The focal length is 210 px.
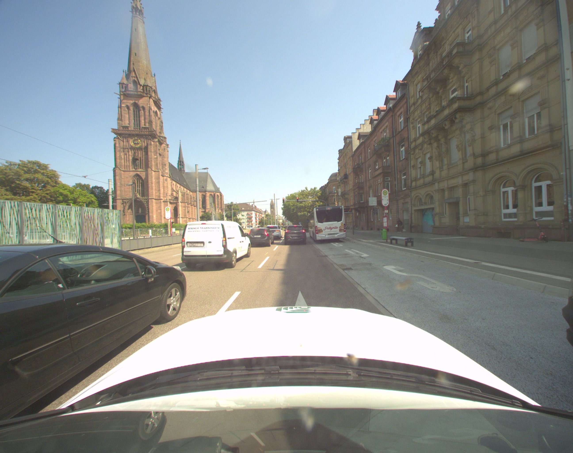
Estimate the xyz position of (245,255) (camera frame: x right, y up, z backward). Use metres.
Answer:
(-2.26, -1.52, -10.80)

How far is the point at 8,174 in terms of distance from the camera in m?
47.3

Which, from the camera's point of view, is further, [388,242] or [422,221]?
[422,221]

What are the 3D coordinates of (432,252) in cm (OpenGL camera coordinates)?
(594, -111, -899)

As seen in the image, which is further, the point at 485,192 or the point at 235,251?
the point at 485,192

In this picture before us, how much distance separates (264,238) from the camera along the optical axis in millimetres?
15916

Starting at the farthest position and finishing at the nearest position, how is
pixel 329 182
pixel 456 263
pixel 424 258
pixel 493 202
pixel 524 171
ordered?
pixel 329 182 > pixel 493 202 > pixel 524 171 > pixel 424 258 > pixel 456 263

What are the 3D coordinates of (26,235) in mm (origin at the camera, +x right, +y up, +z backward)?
(-10743, -411, -8728)

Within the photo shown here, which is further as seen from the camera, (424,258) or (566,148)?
(566,148)

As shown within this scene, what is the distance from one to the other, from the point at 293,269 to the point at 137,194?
7891cm

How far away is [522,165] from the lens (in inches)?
489

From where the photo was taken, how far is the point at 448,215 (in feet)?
58.9

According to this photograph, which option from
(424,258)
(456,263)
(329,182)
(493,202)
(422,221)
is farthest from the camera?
(329,182)

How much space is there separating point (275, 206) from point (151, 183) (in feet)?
138

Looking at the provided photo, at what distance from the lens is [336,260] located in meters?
9.28

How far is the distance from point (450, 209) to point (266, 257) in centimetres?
1641

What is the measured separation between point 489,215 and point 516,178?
2.84 meters

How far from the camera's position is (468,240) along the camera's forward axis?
533 inches

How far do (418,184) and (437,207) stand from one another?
4582mm

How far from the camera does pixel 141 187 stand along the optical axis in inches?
2708

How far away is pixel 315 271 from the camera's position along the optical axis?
7.13m

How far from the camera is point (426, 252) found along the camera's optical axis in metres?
8.86

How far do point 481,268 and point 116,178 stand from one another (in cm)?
8481
